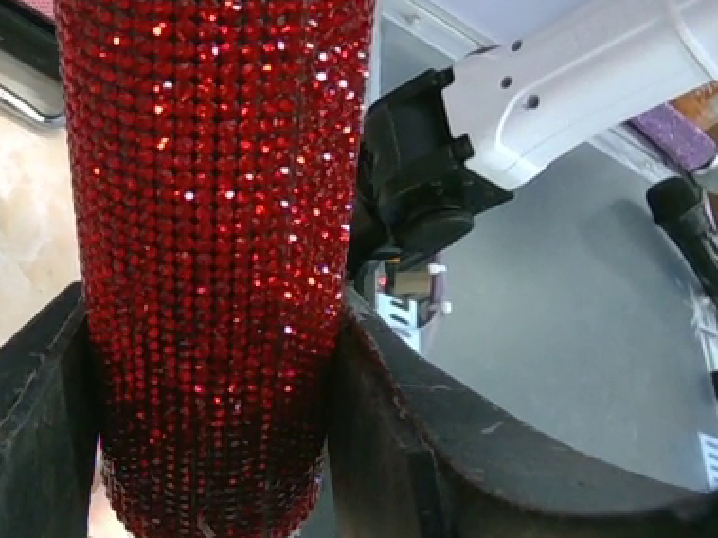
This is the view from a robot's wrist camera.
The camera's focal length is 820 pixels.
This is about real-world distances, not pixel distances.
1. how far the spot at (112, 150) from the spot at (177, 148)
0.9 cm
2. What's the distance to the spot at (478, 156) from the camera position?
45.8 cm
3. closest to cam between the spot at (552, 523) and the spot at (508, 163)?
the spot at (552, 523)
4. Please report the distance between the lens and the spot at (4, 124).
44.1 cm
